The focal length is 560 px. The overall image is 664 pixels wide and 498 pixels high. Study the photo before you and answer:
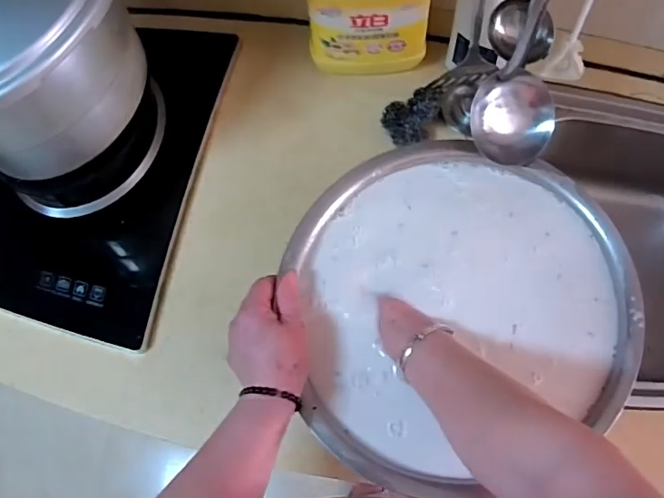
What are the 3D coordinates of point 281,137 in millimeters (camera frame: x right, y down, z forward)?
(-63, -138, 687)

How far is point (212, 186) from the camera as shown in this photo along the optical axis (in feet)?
2.189

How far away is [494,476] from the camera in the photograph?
0.357 meters

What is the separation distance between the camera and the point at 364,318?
50.8 cm

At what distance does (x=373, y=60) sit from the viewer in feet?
2.188

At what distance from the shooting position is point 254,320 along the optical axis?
46.7cm

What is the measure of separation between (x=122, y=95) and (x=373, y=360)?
1.193 ft

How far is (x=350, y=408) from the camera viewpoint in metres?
0.484

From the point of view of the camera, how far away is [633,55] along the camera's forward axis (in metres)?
0.674

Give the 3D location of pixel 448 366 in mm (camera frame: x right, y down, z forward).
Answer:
(89, 92, 423)

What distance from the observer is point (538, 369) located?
0.481 meters

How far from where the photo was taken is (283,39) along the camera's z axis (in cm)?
72.7

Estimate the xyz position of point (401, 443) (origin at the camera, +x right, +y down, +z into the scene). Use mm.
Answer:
(59, 172, 469)
